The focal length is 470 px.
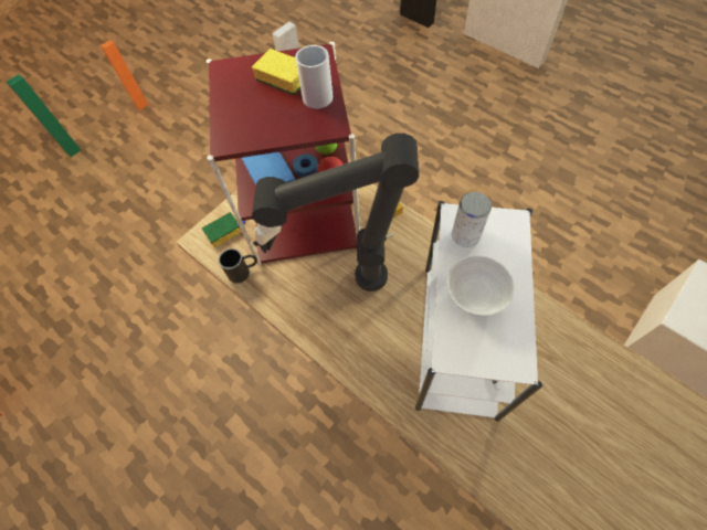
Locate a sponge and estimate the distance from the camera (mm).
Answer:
[277,72], 1076 mm

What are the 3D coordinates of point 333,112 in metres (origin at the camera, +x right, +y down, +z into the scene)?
(-0.047, -0.349, 1.062)

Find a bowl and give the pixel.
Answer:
(481, 285)

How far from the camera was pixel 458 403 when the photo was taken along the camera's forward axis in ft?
3.952

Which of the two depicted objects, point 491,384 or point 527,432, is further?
point 527,432

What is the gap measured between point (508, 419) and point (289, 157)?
2.986ft

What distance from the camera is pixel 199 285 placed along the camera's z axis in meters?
2.413

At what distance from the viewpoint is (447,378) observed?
107.0 centimetres

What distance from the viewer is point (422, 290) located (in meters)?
1.367

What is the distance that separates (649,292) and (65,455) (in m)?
2.812

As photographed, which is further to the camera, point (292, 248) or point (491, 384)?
point (292, 248)

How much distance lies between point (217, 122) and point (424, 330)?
761mm

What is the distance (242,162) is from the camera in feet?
4.289

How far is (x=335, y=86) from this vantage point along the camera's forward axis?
110.1cm

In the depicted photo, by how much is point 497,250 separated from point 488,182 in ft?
5.673

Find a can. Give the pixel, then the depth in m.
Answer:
[471, 219], 0.943 m

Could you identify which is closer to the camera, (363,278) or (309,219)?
(363,278)

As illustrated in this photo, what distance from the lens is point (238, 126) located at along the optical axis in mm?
1053

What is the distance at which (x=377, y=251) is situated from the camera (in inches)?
47.14

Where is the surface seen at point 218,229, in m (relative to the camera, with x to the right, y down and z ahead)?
(-0.425, -0.113, 1.463)
